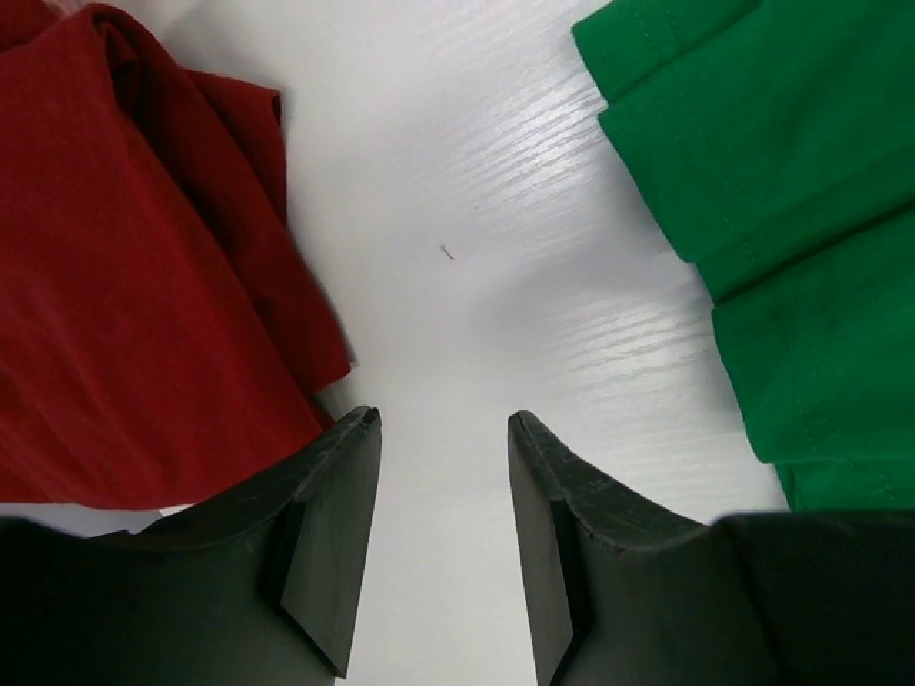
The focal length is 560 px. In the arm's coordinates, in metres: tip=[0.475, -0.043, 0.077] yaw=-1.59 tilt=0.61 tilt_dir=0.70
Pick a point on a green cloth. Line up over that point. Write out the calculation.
Green cloth: pixel (758, 120)
Where the gripper would land: (513, 331)
Error right in the picture ≈ 0.064 m
Error up in the picture ≈ 0.071 m
Picture right, in the arm's axes = (cos(yaw), sin(yaw)) = (cos(-1.59), sin(-1.59)) = (-0.019, -1.000)
Picture up, in the arm's axes = (-sin(yaw), cos(yaw)) = (1.000, -0.019)
Move = error right × picture right + error up × picture up = 0.064 × (-0.019, -1.000) + 0.071 × (1.000, -0.019) = (0.070, -0.065) m
Goal = tip + move = (0.475, -0.043) + (0.070, -0.065) = (0.545, -0.108) m
Distance to move = √(0.070² + (-0.065)²) = 0.096 m
Lined up before the move (within 0.02 m)? 0.096 ≥ 0.02, so no
